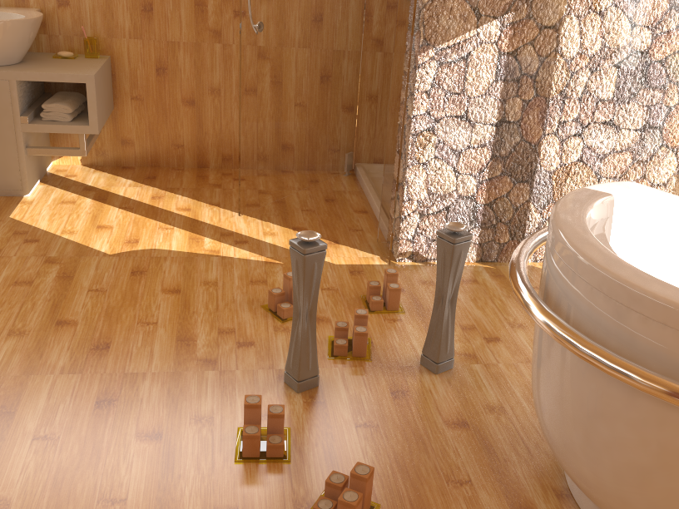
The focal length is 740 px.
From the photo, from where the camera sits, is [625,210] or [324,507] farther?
[625,210]

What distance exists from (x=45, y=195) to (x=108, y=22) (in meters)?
0.91

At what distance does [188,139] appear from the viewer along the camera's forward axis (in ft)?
12.9

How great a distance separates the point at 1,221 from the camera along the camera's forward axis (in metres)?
3.17

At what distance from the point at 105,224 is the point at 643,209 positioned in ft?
7.34

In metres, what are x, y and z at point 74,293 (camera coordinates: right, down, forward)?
(-0.93, 0.14, 2.62)

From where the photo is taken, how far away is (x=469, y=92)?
2756mm

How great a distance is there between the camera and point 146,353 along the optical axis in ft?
7.52

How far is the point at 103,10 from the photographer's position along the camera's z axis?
11.9ft

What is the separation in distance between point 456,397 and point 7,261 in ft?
5.81

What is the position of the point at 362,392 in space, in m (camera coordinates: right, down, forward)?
(0.07, 0.41, 2.17)

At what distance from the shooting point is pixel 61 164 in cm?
391

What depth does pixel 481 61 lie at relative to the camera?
8.91 ft

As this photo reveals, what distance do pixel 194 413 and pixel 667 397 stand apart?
1254mm

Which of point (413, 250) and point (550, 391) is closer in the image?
point (550, 391)

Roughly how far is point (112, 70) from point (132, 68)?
0.10 m

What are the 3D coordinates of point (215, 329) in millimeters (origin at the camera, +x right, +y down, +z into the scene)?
(-411, 249, 2451)

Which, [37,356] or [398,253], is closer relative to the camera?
[37,356]

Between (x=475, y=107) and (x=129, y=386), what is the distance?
5.23ft

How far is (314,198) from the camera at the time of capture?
369cm

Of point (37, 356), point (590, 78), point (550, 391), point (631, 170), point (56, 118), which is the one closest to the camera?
point (550, 391)

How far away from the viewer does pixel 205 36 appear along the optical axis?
12.3 feet

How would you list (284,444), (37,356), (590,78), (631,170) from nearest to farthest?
(284,444) < (37,356) < (590,78) < (631,170)
